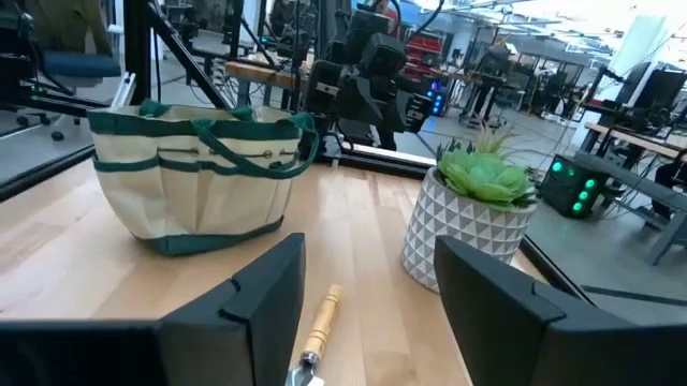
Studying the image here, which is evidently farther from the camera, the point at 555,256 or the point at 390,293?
the point at 555,256

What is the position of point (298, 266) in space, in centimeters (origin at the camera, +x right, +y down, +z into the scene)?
(-1.1, 2.0, 9.3)

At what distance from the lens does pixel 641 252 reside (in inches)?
113.44

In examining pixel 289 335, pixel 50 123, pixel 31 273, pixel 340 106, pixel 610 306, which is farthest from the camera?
pixel 50 123

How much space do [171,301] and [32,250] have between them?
15.6cm

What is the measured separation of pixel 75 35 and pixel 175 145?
3.13m

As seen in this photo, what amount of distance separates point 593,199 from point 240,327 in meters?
3.85

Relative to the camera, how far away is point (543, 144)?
445.5cm

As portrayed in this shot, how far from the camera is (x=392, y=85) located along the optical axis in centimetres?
49.0

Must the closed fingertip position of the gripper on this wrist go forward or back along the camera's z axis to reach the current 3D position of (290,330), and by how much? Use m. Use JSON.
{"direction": "back", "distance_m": 0.022}

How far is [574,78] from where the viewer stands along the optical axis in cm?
464.4

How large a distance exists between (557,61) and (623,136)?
2203 mm

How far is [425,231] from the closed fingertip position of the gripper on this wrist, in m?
0.32

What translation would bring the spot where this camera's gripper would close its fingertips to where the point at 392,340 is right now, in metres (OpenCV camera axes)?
(0.038, 0.124, 0.227)

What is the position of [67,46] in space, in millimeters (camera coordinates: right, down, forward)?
(-2050, -1091, 2575)

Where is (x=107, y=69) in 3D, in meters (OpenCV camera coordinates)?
(-1.753, -0.927, 2.587)

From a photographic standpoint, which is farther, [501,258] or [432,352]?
[501,258]

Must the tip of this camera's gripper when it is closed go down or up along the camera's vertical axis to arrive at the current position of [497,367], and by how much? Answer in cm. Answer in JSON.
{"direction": "down", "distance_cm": 1.8}

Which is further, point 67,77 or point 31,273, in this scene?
point 67,77

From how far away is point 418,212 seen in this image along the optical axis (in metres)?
0.43

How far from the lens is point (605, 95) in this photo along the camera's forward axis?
133.53 inches

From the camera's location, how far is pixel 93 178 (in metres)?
0.49

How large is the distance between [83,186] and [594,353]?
570mm

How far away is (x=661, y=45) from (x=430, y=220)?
16.177 feet

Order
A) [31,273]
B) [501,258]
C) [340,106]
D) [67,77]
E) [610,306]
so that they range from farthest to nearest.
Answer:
[67,77] → [610,306] → [340,106] → [501,258] → [31,273]

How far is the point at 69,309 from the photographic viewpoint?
0.954 feet

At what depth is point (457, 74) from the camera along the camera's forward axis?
523.2cm
